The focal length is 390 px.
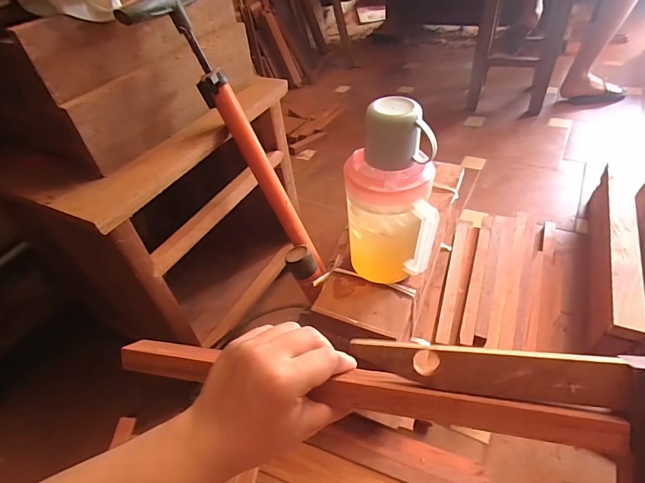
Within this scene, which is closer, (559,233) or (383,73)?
(559,233)

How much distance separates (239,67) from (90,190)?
36.2 cm

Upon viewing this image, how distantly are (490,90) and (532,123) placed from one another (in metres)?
0.304

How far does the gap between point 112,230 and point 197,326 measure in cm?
37.2

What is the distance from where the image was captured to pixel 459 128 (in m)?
1.695

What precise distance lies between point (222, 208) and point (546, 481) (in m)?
0.767

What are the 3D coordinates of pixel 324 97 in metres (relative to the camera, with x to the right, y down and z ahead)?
(0.010, -0.695, 1.916)

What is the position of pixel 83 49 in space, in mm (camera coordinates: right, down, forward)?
(-322, -258, 534)

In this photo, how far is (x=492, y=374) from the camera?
254 millimetres

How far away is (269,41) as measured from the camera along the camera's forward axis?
193.2 cm

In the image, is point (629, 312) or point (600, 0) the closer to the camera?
point (629, 312)

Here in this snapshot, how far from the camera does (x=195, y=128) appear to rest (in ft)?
2.194

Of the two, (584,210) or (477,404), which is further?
(584,210)

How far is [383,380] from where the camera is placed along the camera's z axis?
278mm

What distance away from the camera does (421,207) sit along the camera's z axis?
56.7 centimetres

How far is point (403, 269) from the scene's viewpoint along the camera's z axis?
0.662 meters

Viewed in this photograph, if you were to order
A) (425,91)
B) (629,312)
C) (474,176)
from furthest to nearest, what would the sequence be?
1. (425,91)
2. (474,176)
3. (629,312)

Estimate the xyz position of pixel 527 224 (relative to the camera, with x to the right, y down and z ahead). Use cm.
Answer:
(57.1, -4.5, 109.3)

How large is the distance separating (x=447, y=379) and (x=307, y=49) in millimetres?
2236

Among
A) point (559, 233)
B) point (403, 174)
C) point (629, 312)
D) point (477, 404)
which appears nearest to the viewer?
point (477, 404)

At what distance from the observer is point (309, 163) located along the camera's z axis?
4.937 feet

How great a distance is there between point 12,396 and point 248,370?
92.7 cm

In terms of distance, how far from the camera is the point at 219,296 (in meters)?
0.949
